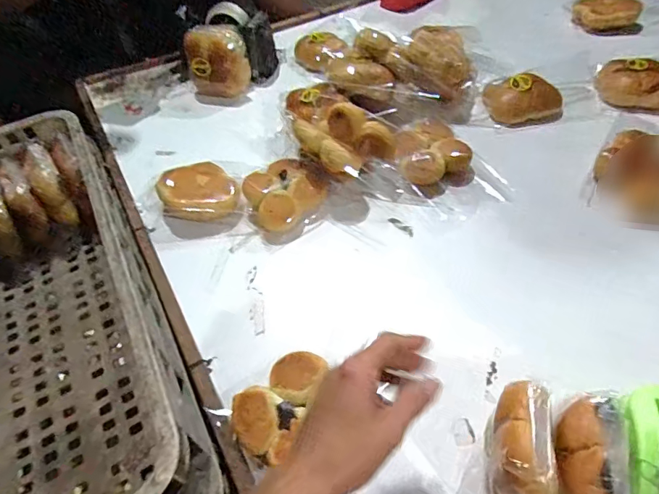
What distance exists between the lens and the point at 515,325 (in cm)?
55.6

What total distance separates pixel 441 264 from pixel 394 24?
0.751 m

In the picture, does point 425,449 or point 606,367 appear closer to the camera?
point 425,449

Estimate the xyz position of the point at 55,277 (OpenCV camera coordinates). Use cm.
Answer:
(-41.2, 4.5, 67.9)

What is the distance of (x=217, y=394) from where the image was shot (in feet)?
1.654

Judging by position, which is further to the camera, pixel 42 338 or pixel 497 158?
pixel 497 158

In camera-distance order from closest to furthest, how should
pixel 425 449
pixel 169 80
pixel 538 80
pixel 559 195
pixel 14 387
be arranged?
pixel 425 449
pixel 14 387
pixel 559 195
pixel 538 80
pixel 169 80

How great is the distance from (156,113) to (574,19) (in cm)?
92.2

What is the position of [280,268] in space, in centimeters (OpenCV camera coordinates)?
(-6.7, 3.0, 62.3)

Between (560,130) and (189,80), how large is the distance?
0.725 meters

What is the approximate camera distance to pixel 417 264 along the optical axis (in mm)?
609

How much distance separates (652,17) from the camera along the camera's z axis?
977mm

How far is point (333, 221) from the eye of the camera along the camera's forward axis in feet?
2.165

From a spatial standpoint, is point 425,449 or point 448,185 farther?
point 448,185

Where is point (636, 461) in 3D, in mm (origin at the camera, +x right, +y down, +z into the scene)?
(236, 165, 347)

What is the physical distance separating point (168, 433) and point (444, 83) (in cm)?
67.8

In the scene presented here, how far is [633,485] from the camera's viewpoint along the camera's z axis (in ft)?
1.123

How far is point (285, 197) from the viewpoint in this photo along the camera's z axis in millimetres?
649

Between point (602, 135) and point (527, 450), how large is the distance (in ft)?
1.797

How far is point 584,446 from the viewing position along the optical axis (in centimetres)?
35.6

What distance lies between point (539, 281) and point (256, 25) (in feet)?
2.312

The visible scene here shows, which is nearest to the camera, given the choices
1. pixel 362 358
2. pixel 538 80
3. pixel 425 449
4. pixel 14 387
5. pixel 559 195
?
pixel 362 358

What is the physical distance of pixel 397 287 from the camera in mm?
594
